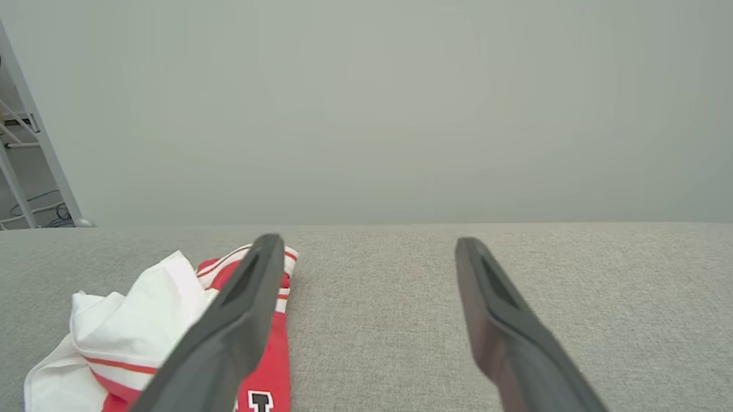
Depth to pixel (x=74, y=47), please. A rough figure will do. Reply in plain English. 0.67 m, roughly.
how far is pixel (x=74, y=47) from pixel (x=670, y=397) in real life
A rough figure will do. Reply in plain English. They're about 0.85 m apart.
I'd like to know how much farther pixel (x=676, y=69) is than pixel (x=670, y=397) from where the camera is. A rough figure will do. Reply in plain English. 0.32 m more distance.
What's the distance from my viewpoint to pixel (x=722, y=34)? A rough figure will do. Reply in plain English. 0.54 m or so.
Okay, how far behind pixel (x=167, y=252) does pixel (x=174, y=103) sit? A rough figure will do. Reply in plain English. That's about 0.25 m.
